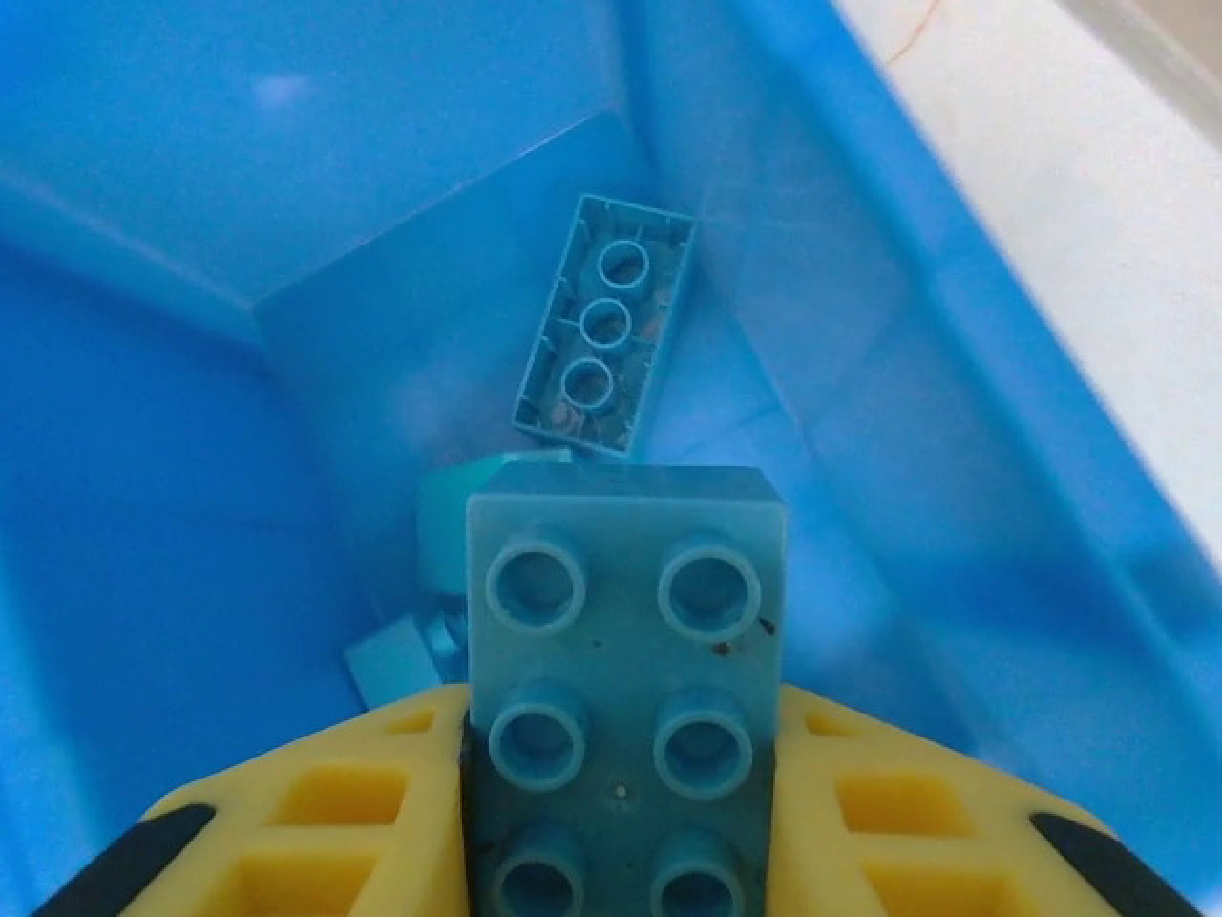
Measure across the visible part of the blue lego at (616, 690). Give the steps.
True size ≈ 3.1 cm
Opposite edges: (473, 690), (778, 692)
Apparent size = √((778 - 473)² + (692 - 690)²) = 305 px
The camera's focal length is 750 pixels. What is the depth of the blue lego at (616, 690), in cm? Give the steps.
Distance from the camera = focal length · true size / apparent size = 750 · 3.1 / 305 = 7.6 cm
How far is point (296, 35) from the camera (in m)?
0.147
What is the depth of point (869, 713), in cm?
18.9
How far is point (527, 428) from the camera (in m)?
0.184
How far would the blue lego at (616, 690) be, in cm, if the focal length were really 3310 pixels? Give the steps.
Distance from the camera = focal length · true size / apparent size = 3310 · 3.1 / 305 = 33.6 cm
